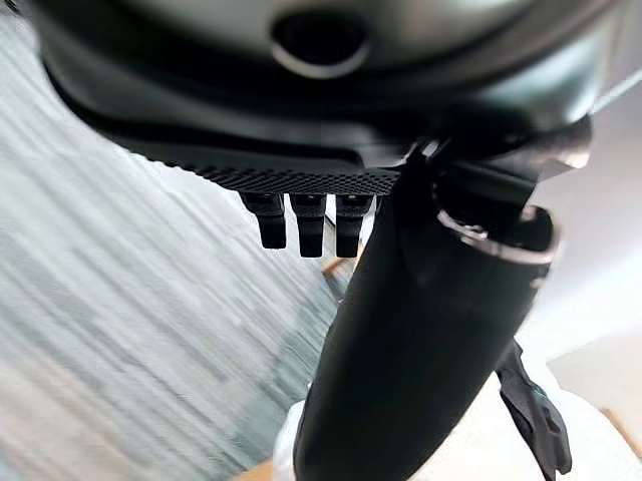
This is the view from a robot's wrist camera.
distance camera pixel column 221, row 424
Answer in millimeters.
The depth is 803 millimetres.

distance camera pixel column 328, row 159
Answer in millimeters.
The depth is 67 millimetres.

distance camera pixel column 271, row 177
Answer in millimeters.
The depth is 85 millimetres.

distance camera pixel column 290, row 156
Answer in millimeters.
The depth is 66 millimetres.

